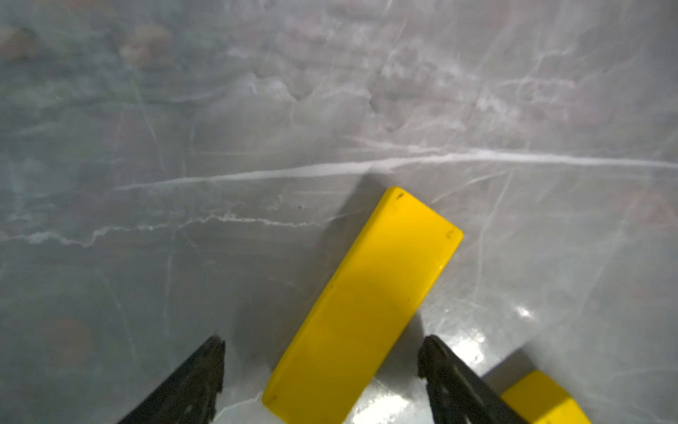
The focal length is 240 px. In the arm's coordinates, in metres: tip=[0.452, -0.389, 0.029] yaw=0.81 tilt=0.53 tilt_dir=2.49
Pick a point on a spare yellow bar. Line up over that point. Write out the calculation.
Spare yellow bar: at (543, 398)
Going straight down, the gripper lands at: (327, 347)
Gap right in the image ≈ 0.080 m
Gap up in the image ≈ -0.014 m
Image right, in the arm's axes = (cos(yaw), sin(yaw)) = (cos(0.81), sin(0.81)) = (0.689, 0.724)
Image up, in the arm's axes = (-sin(yaw), cos(yaw)) = (-0.724, 0.689)
Move = gap right · image right + gap up · image up = 0.080 · (0.689, 0.724) + (-0.014) · (-0.724, 0.689) = (0.065, 0.048) m
Target = tip + move = (0.452, -0.389) + (0.065, 0.048) = (0.517, -0.341) m
Distance to move = √(0.065² + 0.048²) = 0.081 m
Lined up already (within 0.02 m)? 0.081 ≥ 0.02, so no
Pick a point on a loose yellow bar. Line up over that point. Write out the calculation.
Loose yellow bar: at (367, 304)
Going straight down, the gripper lands at: (327, 347)
Gap right in the image ≈ 0.015 m
Gap up in the image ≈ 0.019 m
Image right, in the arm's axes = (cos(yaw), sin(yaw)) = (cos(0.81), sin(0.81)) = (0.689, 0.724)
Image up, in the arm's axes = (-sin(yaw), cos(yaw)) = (-0.724, 0.689)
Move = gap right · image right + gap up · image up = 0.015 · (0.689, 0.724) + 0.019 · (-0.724, 0.689) = (-0.003, 0.024) m
Target = tip + move = (0.452, -0.389) + (-0.003, 0.024) = (0.449, -0.365) m
Distance to move = √((-0.003)² + 0.024²) = 0.024 m
Lined up already (within 0.02 m)? 0.024 ≥ 0.02, so no
